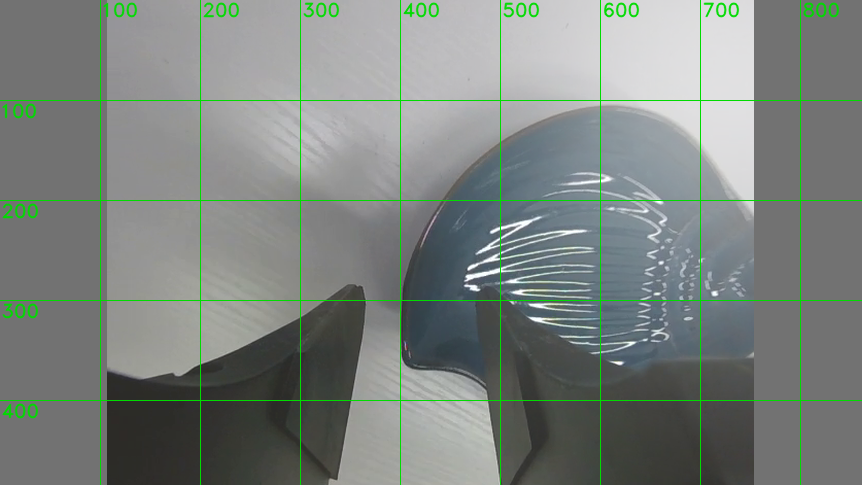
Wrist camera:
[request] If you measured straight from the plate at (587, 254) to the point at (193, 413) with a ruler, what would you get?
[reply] about 167 mm
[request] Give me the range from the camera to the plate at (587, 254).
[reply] about 181 mm
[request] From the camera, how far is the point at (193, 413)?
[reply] about 47 mm
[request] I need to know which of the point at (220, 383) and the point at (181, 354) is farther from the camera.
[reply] the point at (181, 354)
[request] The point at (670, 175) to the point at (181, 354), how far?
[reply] about 232 mm
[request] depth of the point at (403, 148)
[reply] about 182 mm
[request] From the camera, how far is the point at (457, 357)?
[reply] about 172 mm
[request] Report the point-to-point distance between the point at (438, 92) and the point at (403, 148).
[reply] about 30 mm
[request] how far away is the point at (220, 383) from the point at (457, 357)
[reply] about 123 mm
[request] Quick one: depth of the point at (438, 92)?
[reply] about 182 mm
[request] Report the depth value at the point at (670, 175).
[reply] about 184 mm
